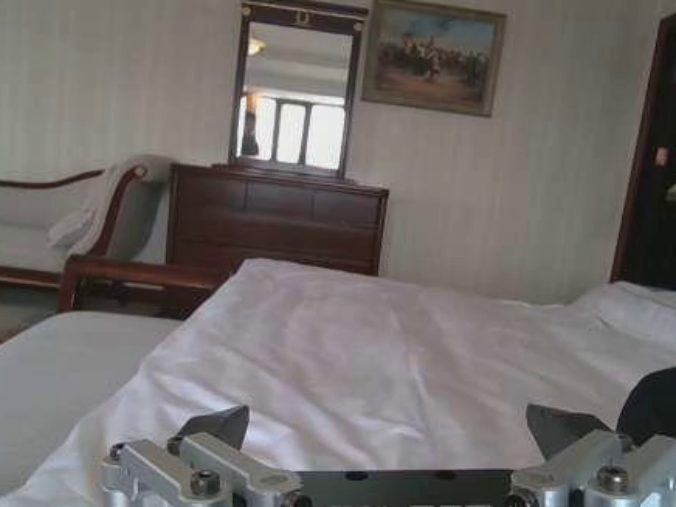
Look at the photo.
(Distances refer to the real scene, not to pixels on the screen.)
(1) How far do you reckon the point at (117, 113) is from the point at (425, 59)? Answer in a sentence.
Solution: That's roughly 1.9 meters.
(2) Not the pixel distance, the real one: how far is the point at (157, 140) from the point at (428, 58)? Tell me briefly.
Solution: Estimated: 1.7 meters.
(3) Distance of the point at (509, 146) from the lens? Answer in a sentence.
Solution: I'd say 3.8 meters.
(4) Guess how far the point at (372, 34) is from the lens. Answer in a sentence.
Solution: It's 3.7 meters away.
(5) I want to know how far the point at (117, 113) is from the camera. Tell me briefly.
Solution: Estimated at 3.7 meters.
